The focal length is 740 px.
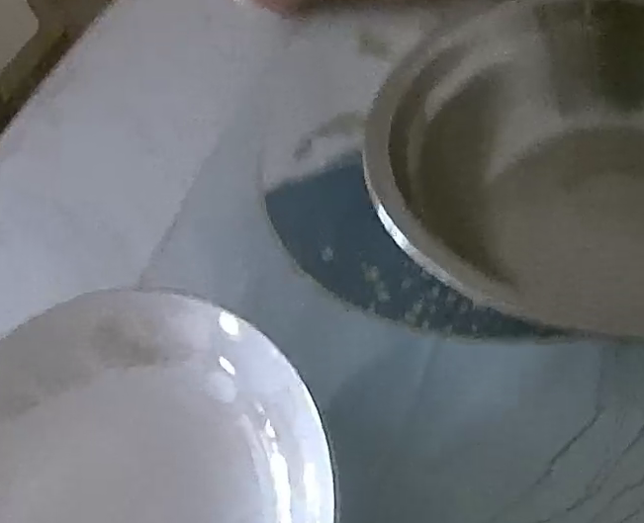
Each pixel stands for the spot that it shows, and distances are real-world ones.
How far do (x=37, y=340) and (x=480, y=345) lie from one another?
7.21 inches

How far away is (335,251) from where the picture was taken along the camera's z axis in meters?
0.33

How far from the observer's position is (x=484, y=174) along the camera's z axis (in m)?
0.33

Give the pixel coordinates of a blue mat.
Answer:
(336, 251)

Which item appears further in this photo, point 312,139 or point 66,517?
point 312,139

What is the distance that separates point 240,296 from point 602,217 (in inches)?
6.37

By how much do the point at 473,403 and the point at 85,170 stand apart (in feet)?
0.92

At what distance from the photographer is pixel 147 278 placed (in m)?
0.35

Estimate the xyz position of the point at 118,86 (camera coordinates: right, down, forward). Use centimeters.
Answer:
(-13.6, -12.3, 48.1)

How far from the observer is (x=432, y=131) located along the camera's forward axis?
1.019 feet

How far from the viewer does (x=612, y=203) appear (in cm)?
30.4

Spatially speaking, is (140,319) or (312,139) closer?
(140,319)

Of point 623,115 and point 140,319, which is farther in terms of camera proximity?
point 623,115

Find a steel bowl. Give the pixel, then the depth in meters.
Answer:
(623,172), 0.313 meters

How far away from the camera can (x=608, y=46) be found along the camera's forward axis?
322 mm

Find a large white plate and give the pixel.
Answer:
(109, 488)

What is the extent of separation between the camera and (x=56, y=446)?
0.29 meters

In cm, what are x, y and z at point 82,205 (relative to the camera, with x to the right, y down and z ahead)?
(-13.6, -3.6, 40.7)

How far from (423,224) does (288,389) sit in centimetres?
7.9

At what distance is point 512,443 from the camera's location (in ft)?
0.82
